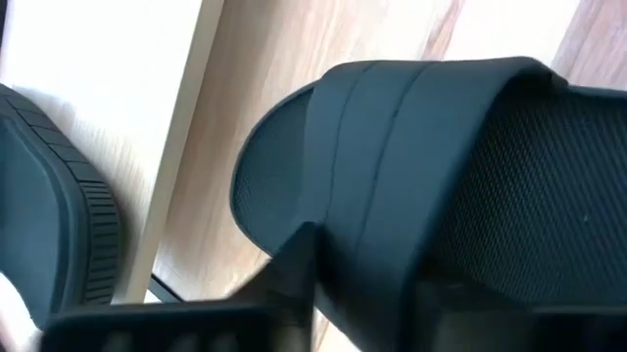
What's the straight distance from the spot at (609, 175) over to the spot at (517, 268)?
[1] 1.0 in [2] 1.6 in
2
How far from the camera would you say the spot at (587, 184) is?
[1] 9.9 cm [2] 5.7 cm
1
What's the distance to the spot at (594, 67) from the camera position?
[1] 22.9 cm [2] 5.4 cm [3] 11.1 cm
3
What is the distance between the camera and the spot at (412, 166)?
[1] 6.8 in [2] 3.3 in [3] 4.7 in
2
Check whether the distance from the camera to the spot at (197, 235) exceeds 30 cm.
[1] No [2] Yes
1
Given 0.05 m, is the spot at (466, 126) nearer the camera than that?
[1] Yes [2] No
2
